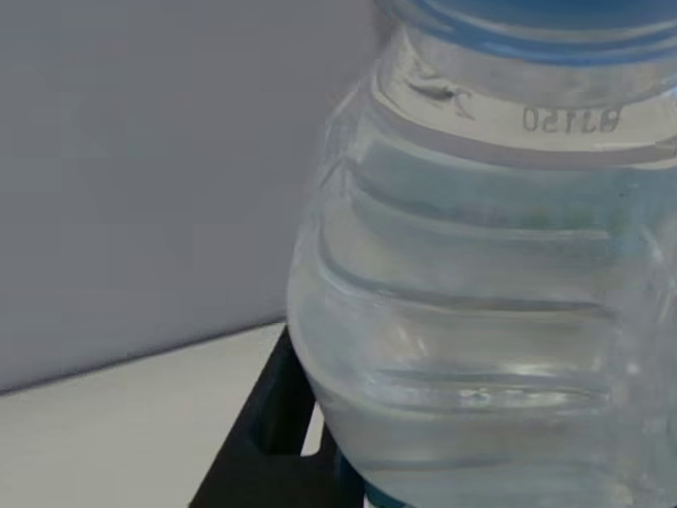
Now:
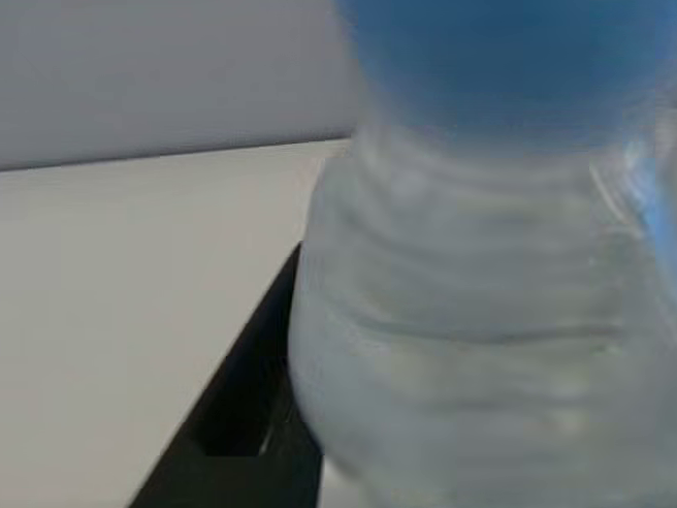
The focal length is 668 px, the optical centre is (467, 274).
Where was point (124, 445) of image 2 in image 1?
out of view
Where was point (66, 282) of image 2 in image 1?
out of view
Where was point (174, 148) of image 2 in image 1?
out of view
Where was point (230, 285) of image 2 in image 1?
out of view
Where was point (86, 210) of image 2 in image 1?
out of view
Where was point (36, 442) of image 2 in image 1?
out of view
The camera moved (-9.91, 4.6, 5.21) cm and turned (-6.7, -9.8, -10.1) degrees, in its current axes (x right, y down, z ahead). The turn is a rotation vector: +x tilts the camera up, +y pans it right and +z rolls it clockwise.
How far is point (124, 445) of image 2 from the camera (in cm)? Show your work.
Same point in image 1: out of view, so can't triangulate
Depth by eye ≈ 21.3 cm
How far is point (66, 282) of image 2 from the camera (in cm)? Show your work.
Same point in image 1: out of view, so can't triangulate
Depth by eye ≈ 25.9 cm
